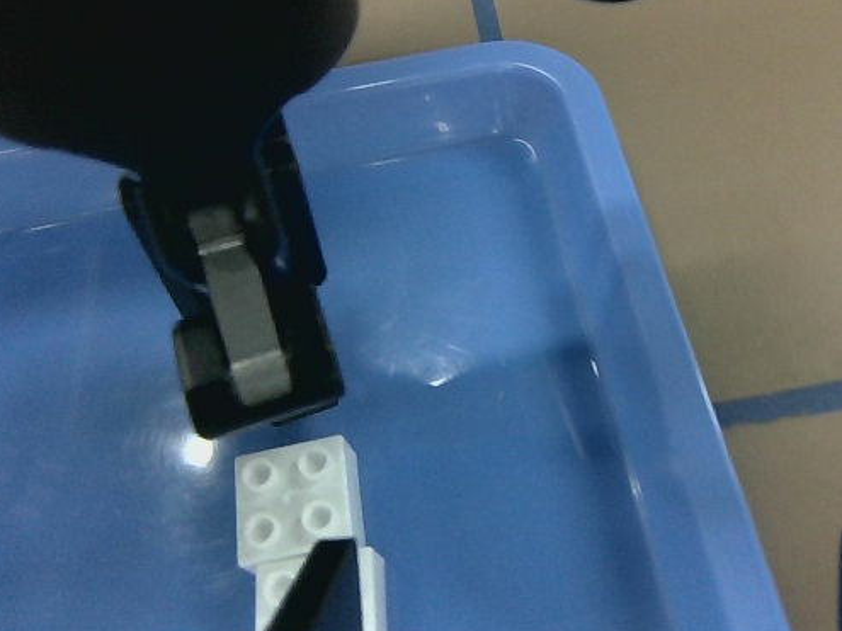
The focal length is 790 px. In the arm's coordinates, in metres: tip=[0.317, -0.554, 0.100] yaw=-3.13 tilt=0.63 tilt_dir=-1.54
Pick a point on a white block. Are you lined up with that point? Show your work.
White block: pixel (296, 490)
Going straight down, the gripper lands at: (583, 609)
Gap right in the image ≈ -0.087 m
Gap up in the image ≈ 0.033 m
Image right, in the arm's axes = (cos(yaw), sin(yaw)) = (cos(-3.13), sin(-3.13)) = (-1.000, -0.012)
Image up, in the arm's axes = (-sin(yaw), cos(yaw)) = (0.012, -1.000)
Move = gap right × image right + gap up × image up = -0.087 × (-1.000, -0.012) + 0.033 × (0.012, -1.000) = (0.087, -0.032) m
Target = tip + move = (0.317, -0.554) + (0.087, -0.032) = (0.404, -0.586) m
Distance to move = √(0.087² + (-0.032)²) = 0.093 m
Lined up (within 0.02 m)? 0.093 ≥ 0.02, so no
